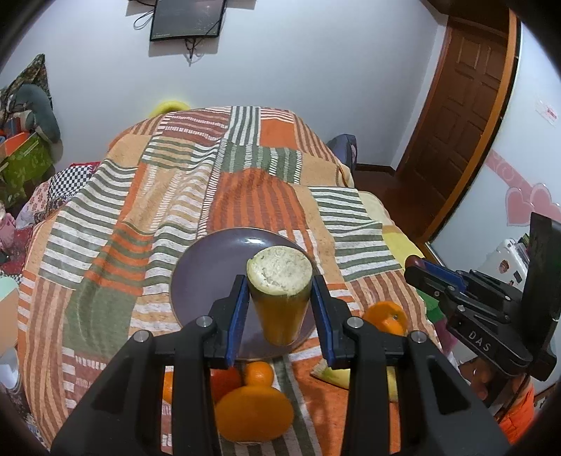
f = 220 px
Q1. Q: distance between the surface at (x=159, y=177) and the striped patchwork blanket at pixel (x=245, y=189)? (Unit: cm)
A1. 19.3

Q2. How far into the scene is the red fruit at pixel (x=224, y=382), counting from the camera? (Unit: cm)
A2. 14.7

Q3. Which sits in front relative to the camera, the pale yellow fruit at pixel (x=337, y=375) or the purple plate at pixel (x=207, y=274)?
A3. pale yellow fruit

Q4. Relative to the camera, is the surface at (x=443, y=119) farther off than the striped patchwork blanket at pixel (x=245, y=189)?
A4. Yes.

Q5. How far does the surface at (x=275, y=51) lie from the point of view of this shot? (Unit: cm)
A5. 99.5

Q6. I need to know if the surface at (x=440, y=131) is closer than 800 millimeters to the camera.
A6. No.

